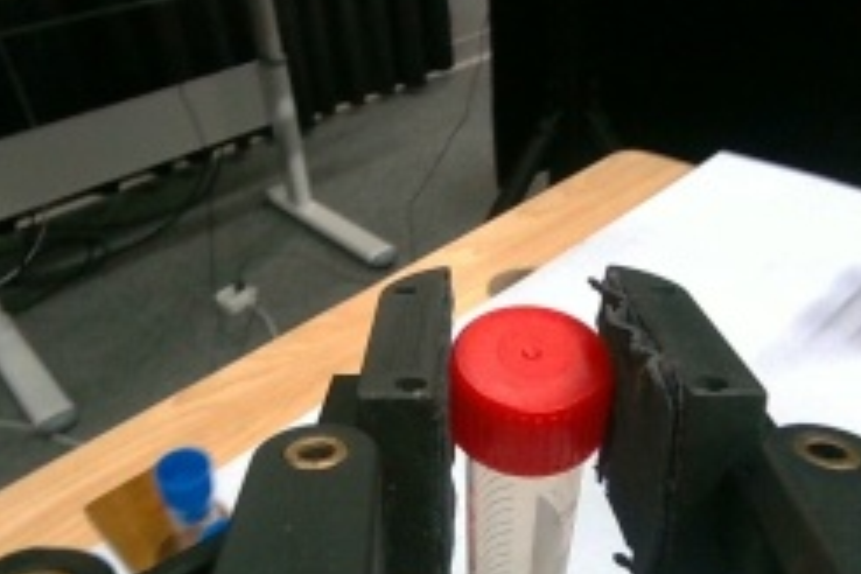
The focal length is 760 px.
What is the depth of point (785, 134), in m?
1.16
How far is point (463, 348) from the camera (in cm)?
8.6
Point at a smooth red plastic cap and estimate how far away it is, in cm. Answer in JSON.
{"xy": [530, 358], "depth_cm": 8.6}
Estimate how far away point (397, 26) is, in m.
2.49
